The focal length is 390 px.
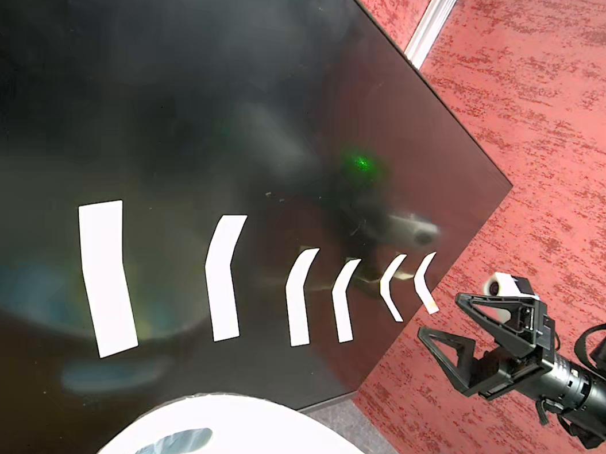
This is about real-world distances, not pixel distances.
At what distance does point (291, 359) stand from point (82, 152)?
292 millimetres

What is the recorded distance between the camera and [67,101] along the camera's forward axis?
0.137 m

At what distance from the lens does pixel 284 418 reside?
0.941 feet

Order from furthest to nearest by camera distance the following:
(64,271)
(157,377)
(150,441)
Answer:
1. (157,377)
2. (150,441)
3. (64,271)

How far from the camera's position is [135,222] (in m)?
0.182

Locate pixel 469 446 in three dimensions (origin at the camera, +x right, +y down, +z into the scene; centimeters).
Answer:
(32.7, 41.6, 80.5)

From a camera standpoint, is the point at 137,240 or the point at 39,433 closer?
the point at 137,240

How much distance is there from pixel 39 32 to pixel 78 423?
22.0 centimetres

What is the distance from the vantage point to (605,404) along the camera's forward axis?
0.430m

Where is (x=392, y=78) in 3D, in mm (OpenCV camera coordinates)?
(53, -86, 260)

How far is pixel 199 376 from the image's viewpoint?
0.291 meters

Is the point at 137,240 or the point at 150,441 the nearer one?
the point at 137,240

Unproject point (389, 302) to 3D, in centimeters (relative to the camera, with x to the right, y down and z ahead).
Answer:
(10.0, 8.7, 47.9)

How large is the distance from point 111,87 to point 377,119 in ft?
0.574

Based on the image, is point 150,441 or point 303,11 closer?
point 303,11

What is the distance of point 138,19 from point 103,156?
0.170ft

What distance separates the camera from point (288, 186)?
0.246 meters

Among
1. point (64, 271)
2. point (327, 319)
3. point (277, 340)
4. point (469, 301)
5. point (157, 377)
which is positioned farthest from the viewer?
point (469, 301)

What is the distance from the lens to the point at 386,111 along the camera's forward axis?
27.4cm

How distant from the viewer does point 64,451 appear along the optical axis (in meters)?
0.232

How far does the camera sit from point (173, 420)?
238 millimetres

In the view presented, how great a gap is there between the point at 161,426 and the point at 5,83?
201 mm

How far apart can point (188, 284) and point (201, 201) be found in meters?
0.055
